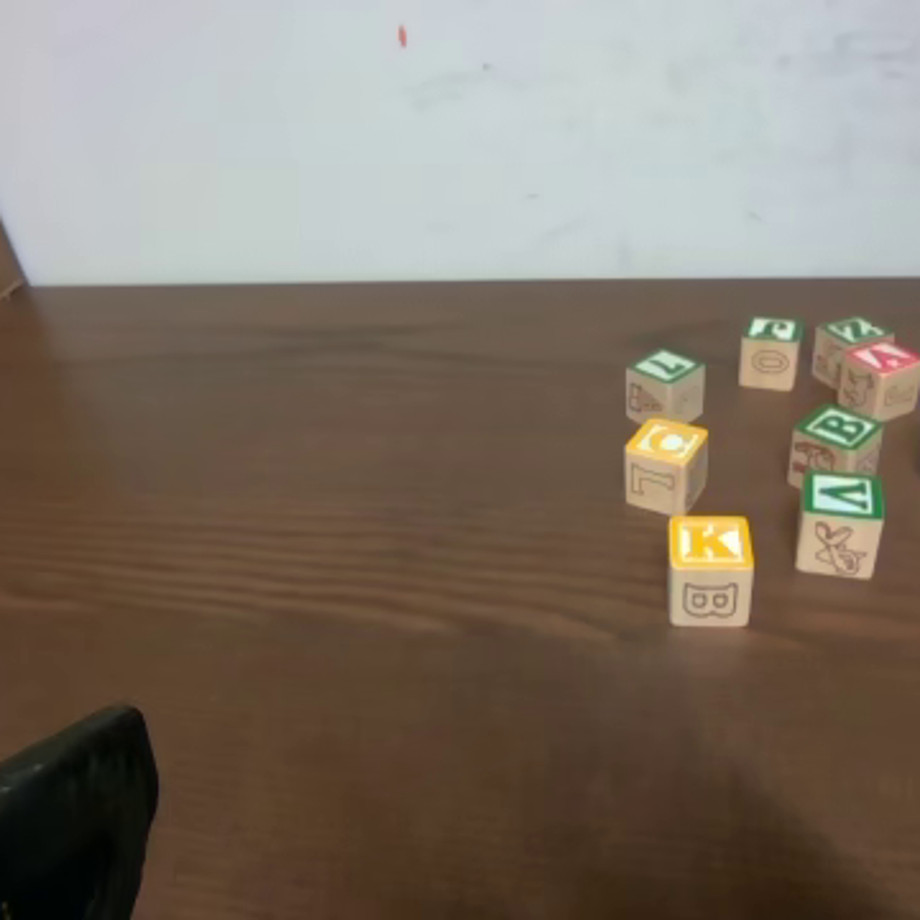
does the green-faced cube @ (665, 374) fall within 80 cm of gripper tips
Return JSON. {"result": true}
